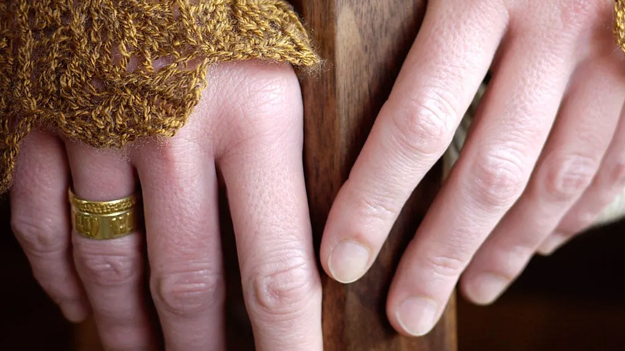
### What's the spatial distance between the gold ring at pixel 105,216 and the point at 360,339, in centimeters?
About 8.4 cm.

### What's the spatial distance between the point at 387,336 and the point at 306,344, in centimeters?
About 2.5 cm.

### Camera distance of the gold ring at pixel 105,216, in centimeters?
About 32.3 cm.

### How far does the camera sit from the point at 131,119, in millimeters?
About 304 mm.

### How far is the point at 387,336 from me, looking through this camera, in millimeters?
About 329 mm.

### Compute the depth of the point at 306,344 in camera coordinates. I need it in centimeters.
About 32.1 cm.

